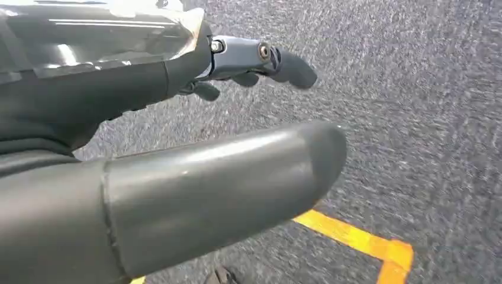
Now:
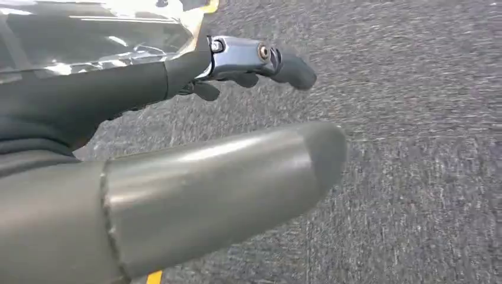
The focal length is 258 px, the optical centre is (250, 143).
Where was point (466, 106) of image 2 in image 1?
out of view
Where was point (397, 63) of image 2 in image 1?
[432, 51]
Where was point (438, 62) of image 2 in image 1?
[480, 51]
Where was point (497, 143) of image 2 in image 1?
out of view
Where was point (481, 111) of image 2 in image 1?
out of view
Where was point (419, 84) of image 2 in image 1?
[454, 75]
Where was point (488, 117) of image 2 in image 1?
out of view
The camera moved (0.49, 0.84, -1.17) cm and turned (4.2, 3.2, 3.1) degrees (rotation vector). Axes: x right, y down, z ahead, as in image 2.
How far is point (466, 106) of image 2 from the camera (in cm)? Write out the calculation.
Same point in image 1: out of view, so can't triangulate
Depth by eye ~ 47.2 cm
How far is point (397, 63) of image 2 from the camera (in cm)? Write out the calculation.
Same point in image 1: (432, 51)
Lens distortion: small
Without the rotation = (432, 51) rotated by (-4.2, -3.2, -3.1) degrees = (403, 66)
Disparity in x = 403 - 397 = 6 px, too small to triangulate
Depth by eye ~ 53.8 cm
